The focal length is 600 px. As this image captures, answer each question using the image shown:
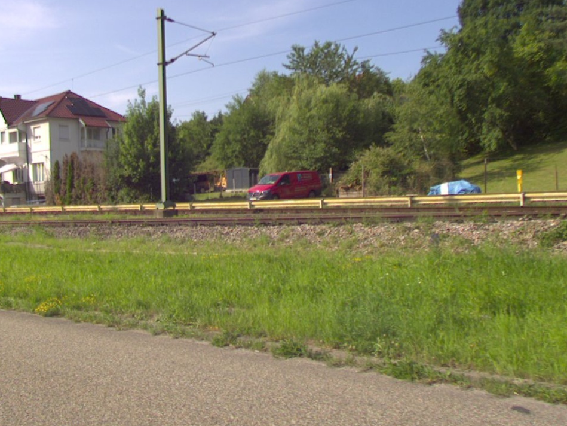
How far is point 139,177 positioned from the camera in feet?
127

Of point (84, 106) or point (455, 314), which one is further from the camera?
point (84, 106)

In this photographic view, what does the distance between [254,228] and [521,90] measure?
37.4m

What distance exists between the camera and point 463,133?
43514mm

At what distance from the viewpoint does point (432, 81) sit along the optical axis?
1769 inches

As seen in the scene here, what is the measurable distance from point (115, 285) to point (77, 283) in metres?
1.34

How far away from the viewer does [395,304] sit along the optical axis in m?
7.09

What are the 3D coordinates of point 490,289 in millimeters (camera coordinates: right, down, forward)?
(2259, 823, 7127)

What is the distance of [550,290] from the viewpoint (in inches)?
283

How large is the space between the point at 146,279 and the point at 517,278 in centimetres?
550

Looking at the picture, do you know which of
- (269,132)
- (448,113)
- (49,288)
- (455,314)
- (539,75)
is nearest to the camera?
(455,314)

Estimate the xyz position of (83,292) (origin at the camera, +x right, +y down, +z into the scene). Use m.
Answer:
(-3.12, 1.21, 8.97)

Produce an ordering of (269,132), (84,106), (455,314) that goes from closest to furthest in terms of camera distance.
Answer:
(455,314)
(269,132)
(84,106)

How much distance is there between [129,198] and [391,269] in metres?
33.1

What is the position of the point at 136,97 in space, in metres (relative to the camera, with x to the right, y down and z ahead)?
(-10.16, -7.73, 40.15)

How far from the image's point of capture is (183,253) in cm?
1371

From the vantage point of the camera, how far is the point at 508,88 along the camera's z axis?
4194 cm

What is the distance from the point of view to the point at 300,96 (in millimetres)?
44309

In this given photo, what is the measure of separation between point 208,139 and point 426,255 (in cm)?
5966

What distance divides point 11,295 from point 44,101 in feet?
199

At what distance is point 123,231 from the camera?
1753 centimetres

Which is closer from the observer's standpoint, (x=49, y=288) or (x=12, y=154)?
(x=49, y=288)

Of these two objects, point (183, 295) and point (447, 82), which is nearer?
point (183, 295)
